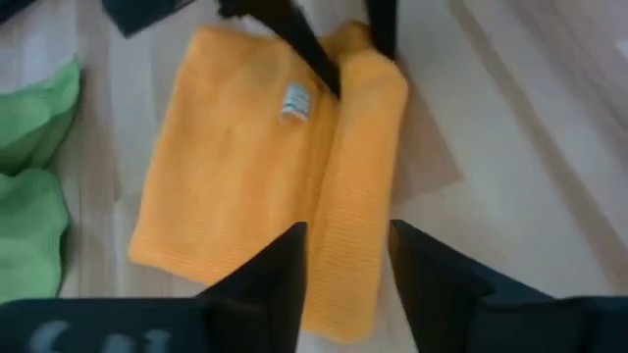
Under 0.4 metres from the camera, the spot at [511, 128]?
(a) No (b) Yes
b
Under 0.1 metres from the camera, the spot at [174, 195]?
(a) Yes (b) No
b
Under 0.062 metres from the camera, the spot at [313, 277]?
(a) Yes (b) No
b
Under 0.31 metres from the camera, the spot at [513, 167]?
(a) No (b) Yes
b
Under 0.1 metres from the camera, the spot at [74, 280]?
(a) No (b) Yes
a
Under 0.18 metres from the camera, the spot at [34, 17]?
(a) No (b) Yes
a
